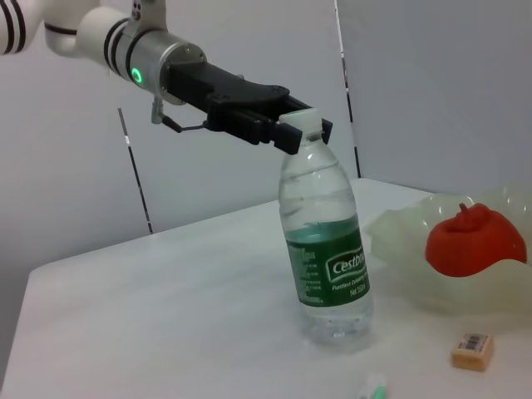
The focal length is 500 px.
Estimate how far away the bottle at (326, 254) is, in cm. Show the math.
True span: about 19.3 cm
Endpoints: (298, 112), (344, 341)
Span in the image = sqrt((344 - 298)^2 + (341 - 112)^2) = 234 px
Depth = focal length * true span / span in the image = 500 * 19.3 / 234 = 41.2 cm
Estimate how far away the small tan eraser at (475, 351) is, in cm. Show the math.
True span: about 2.7 cm
Endpoints: (453, 349), (492, 354)
Span in the image = sqrt((492 - 453)^2 + (354 - 349)^2) = 39 px
Depth = focal length * true span / span in the image = 500 * 2.7 / 39 = 34.6 cm
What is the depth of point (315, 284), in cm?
39.7
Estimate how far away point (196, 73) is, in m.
0.43
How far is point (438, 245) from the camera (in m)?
0.47
